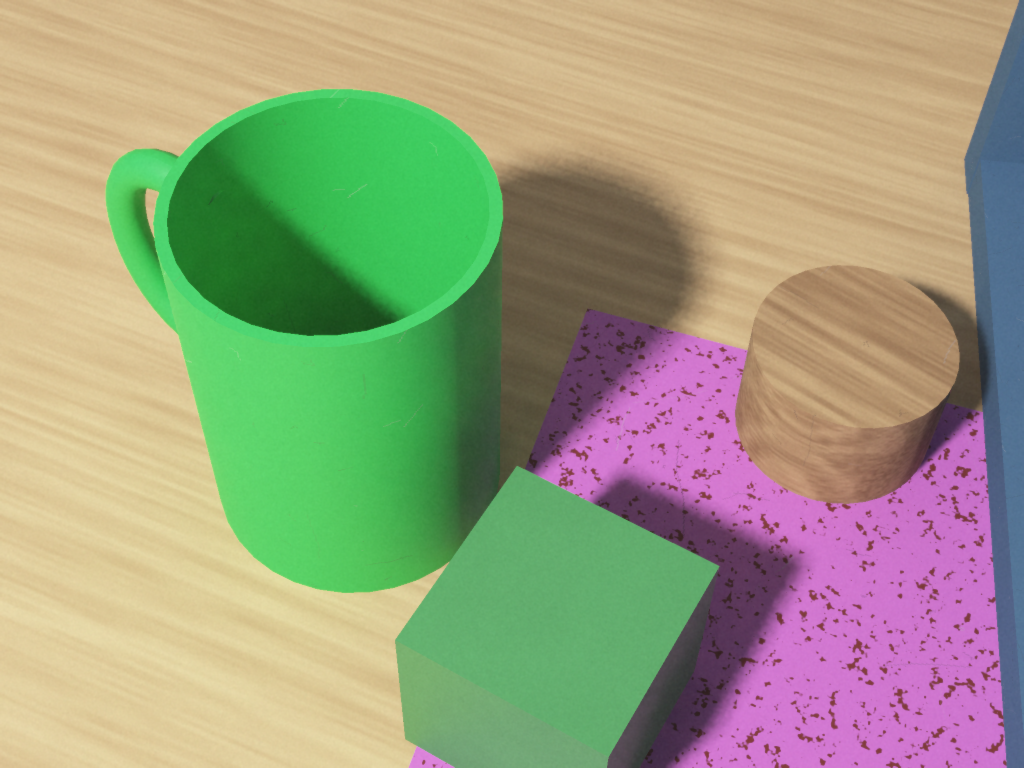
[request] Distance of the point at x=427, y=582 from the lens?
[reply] The z-distance from the camera to the point at x=427, y=582 is 41.5 cm.
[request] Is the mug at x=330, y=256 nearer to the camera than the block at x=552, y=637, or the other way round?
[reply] Between the block at x=552, y=637 and the mug at x=330, y=256, the one more in the foreground is the block.
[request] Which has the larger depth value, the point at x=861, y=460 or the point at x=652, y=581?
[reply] Between the point at x=652, y=581 and the point at x=861, y=460, the one that lies farther from the camera is the point at x=861, y=460.
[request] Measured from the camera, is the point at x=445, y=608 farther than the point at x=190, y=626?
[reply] no
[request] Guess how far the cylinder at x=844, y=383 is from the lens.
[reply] The camera sees the cylinder at x=844, y=383 at a depth of 41.0 cm.
